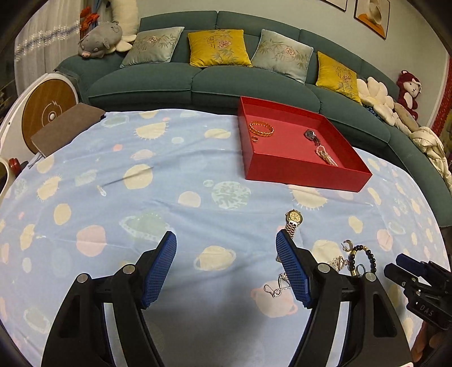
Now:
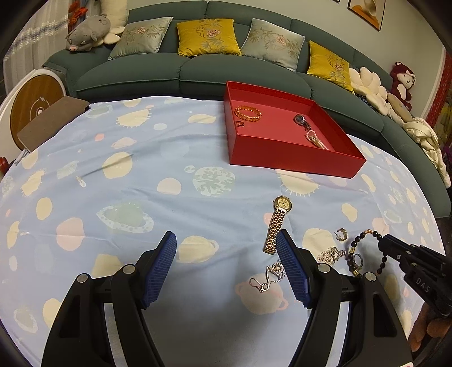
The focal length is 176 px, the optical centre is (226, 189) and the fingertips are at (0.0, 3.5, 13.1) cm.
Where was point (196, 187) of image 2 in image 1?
[214, 201]
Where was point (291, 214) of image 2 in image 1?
[302, 227]
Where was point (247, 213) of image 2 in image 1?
[262, 226]
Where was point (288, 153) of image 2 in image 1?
[299, 169]
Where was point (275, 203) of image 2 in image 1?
[287, 217]
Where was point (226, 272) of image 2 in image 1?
[242, 279]
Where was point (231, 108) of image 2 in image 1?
[246, 123]
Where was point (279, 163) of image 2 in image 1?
[291, 178]
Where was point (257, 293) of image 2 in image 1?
[270, 298]
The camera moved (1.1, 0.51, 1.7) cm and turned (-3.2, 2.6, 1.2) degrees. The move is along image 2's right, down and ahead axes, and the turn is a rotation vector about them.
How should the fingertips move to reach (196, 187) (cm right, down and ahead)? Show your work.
Same point in image 1: (214, 201)
Lens distortion: too large to triangulate
Depth ≈ 20.6 cm
Right of the camera = (x − centre x) × depth / focal length = (196 − 226) × 20.6 / 176 = -3.5 cm
Down from the camera = (y − centre y) × depth / focal length = (187 − 189) × 20.6 / 176 = -0.2 cm
From the fingertips = (right, down, depth) − fingertips = (-3.5, -0.2, 20.6) − (0.0, 3.5, 13.1) = (-3.5, -3.7, 7.5) cm
Would closing now pinch that exact spot? no
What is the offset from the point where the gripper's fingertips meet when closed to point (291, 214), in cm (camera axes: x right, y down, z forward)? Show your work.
Same point in image 1: (302, 227)
Lens distortion: small
With the camera's turn undone = (302, 227) rotated by (3.2, -2.6, -1.2) degrees = (293, 215)
Disparity in x = 293 − 291 = 2 px, too small to triangulate
Depth ≈ 20.2 cm
Right of the camera ≈ 7.9 cm
Down from the camera ≈ 3.0 cm
From the fingertips = (right, down, depth) − fingertips = (7.9, 3.0, 20.2) − (0.0, 3.5, 13.1) = (7.9, -0.5, 7.1) cm
Would closing now pinch that exact spot? no
